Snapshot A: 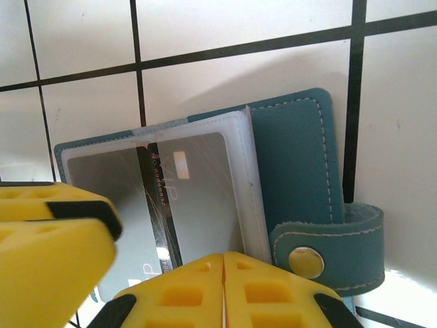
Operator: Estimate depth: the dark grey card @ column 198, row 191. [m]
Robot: 0.100 m
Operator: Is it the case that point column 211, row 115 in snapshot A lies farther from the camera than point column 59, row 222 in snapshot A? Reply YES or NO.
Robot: YES
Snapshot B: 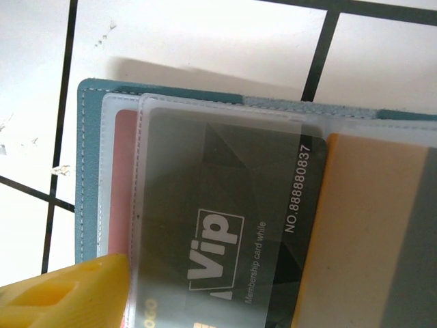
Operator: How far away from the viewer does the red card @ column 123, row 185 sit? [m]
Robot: 0.095 m
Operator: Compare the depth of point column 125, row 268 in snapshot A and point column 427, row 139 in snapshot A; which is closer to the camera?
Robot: point column 427, row 139 in snapshot A
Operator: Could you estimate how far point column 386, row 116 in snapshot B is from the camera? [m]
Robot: 0.079 m
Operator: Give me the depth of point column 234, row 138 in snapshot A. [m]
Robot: 0.084 m
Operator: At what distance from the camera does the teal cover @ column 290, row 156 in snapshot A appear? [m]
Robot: 0.094 m
